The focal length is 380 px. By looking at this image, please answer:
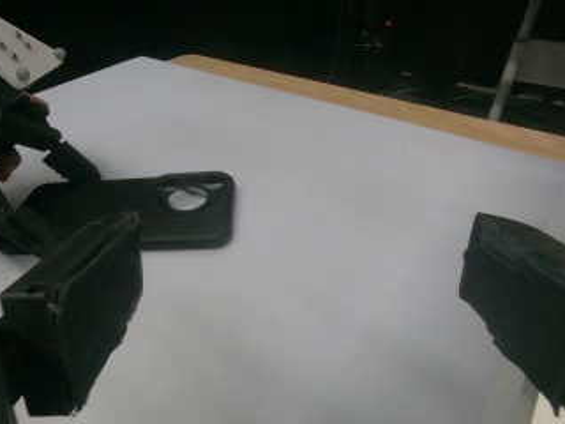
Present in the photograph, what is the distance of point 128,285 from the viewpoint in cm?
8.2

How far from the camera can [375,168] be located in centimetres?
33.4

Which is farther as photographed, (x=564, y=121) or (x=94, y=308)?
(x=564, y=121)

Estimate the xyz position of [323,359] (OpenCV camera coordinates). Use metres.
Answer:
(0.021, 0.076, 0.198)

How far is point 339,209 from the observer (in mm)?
292

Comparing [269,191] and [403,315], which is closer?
[403,315]

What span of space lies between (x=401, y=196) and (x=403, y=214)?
0.071 ft

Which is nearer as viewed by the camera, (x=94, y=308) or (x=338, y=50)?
(x=94, y=308)

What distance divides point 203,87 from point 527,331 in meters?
0.470

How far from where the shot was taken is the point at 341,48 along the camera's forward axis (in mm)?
1484

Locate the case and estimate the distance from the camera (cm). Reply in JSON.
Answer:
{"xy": [163, 207], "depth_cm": 27.7}

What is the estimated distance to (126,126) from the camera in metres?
0.404

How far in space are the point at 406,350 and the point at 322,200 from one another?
13.2cm

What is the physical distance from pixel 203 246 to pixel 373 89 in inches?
73.85

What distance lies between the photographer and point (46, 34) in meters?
1.030

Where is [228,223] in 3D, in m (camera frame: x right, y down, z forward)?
(-0.038, 0.008, 0.267)

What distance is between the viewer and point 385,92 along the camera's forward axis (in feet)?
6.573

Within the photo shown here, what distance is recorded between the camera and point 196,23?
1461mm
